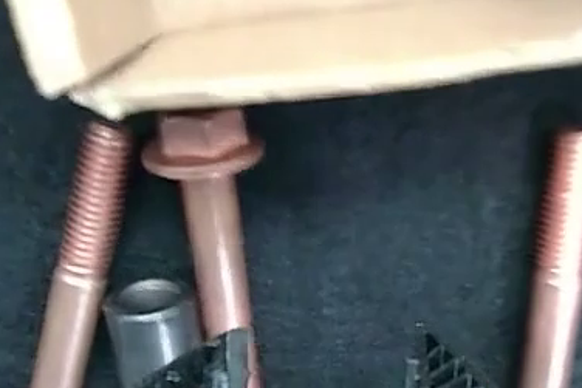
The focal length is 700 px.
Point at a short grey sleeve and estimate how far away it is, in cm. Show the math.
Location: (147, 325)
Edge pixels: (110, 341), (197, 321)
Size in the image = √((197 − 110)² + (341 − 321)²) = 89 px
Real size ≈ 1.8 cm
Depth = focal length × real size / size in the image = 700 × 1.8 / 89 = 14.2 cm
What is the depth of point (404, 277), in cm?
14.9
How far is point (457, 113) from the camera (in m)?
0.14
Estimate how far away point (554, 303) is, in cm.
14.3
